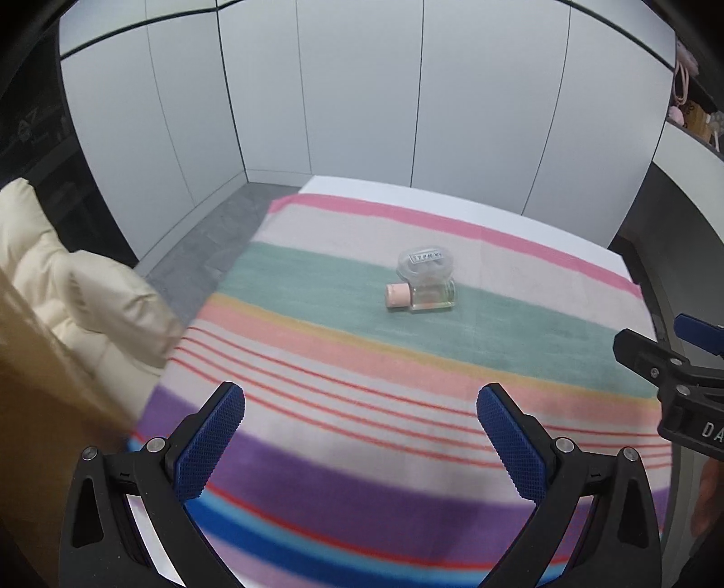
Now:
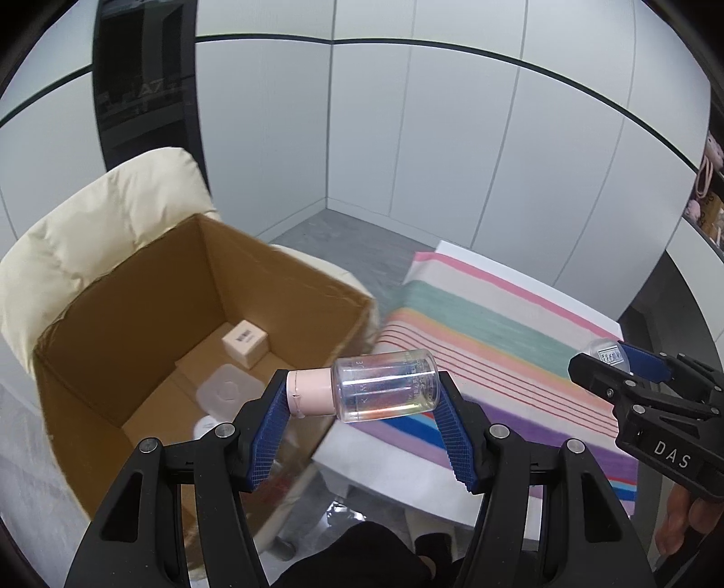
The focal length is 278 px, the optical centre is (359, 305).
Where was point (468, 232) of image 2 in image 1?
[404, 172]
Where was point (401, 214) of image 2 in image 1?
[324, 168]
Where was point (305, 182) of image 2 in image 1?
[215, 160]
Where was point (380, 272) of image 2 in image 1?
hidden
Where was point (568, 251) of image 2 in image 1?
[532, 174]
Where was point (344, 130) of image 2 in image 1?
[246, 94]
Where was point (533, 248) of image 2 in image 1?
[488, 177]
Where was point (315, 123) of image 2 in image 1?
[212, 95]
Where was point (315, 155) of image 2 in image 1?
[220, 129]
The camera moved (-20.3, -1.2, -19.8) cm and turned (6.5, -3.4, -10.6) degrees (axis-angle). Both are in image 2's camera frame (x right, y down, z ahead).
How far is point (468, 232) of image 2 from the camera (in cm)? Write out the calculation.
In image 1: (404, 172)
Lens distortion: too large to triangulate
Estimated depth ≈ 123.8 cm
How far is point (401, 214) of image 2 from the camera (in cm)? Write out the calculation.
In image 1: (324, 168)
Lens distortion: too large to triangulate
Estimated depth ≈ 139.3 cm
